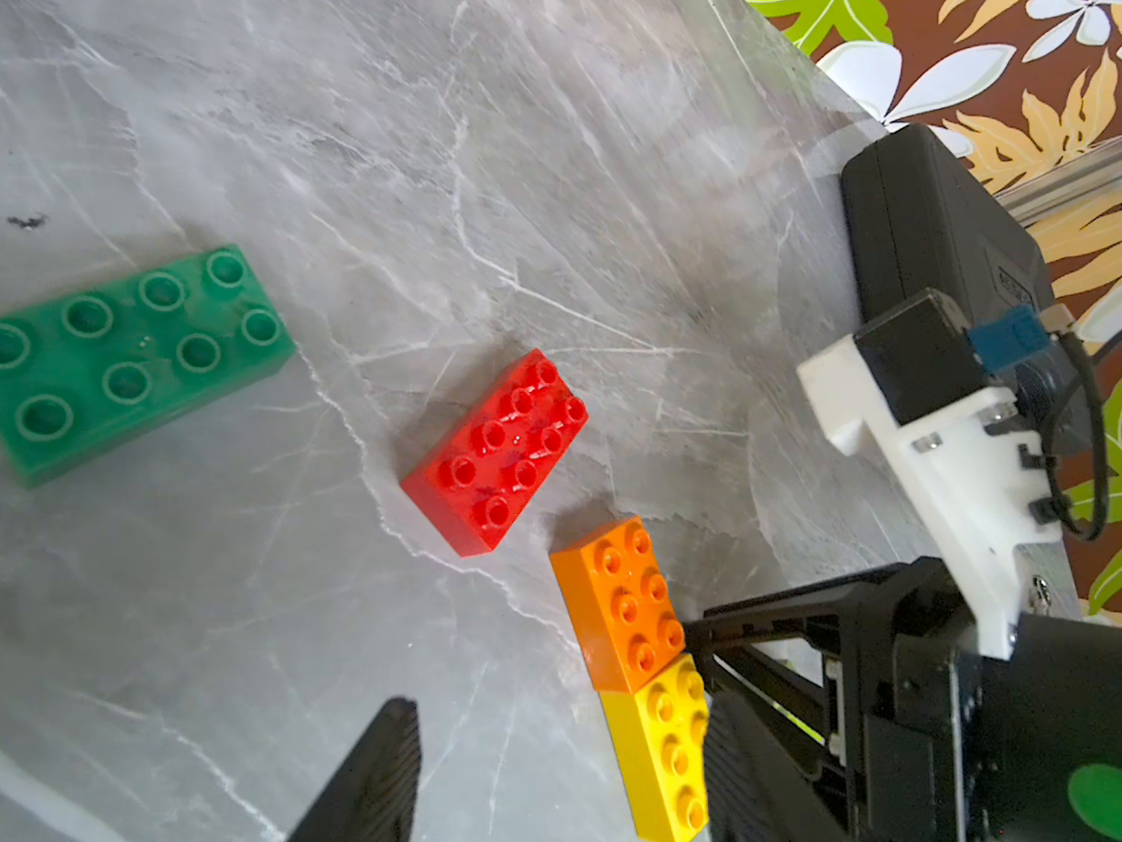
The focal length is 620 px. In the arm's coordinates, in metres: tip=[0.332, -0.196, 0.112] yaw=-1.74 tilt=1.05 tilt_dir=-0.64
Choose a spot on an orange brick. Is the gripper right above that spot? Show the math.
Orange brick: pixel (610, 580)
Going straight down, the gripper lands at: (333, 710)
Gap right in the image ≈ 0.083 m
Gap up in the image ≈ 0.036 m
Image right, in the arm's axes = (cos(yaw), sin(yaw)) = (cos(-1.74), sin(-1.74)) = (-0.168, -0.986)
Image up, in the arm's axes = (-sin(yaw), cos(yaw)) = (0.986, -0.168)
Move = gap right × image right + gap up × image up = 0.083 × (-0.168, -0.986) + 0.036 × (0.986, -0.168) = (0.022, -0.088) m
Target = tip + move = (0.332, -0.196) + (0.022, -0.088) = (0.354, -0.284) m
Distance to move = √(0.022² + (-0.088)²) = 0.091 m
Lined up (within 0.02 m)? 0.091 ≥ 0.02, so no
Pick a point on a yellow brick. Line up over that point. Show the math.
Yellow brick: pixel (659, 717)
Going straight down, the gripper lands at: (333, 710)
Gap right in the image ≈ 0.101 m
Gap up in the image ≈ -0.005 m
Image right, in the arm's axes = (cos(yaw), sin(yaw)) = (cos(-1.74), sin(-1.74)) = (-0.168, -0.986)
Image up, in the arm's axes = (-sin(yaw), cos(yaw)) = (0.986, -0.168)
Move = gap right × image right + gap up × image up = 0.101 × (-0.168, -0.986) + (-0.005) × (0.986, -0.168) = (-0.022, -0.099) m
Target = tip + move = (0.332, -0.196) + (-0.022, -0.099) = (0.310, -0.295) m
Distance to move = √((-0.022)² + (-0.099)²) = 0.101 m
Lined up before the move (within 0.02 m)? 0.101 ≥ 0.02, so no
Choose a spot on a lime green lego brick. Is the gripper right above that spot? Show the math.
Lime green lego brick: pixel (92, 366)
Going straight down, the gripper lands at: (333, 710)
Gap right in the image ≈ -0.072 m
Gap up in the image ≈ 0.068 m
Image right, in the arm's axes = (cos(yaw), sin(yaw)) = (cos(-1.74), sin(-1.74)) = (-0.168, -0.986)
Image up, in the arm's axes = (-sin(yaw), cos(yaw)) = (0.986, -0.168)
Move = gap right × image right + gap up × image up = -0.072 × (-0.168, -0.986) + 0.068 × (0.986, -0.168) = (0.079, 0.060) m
Target = tip + move = (0.332, -0.196) + (0.079, 0.060) = (0.411, -0.136) m
Distance to move = √(0.079² + 0.060²) = 0.099 m
Lined up (within 0.02 m)? 0.099 ≥ 0.02, so no
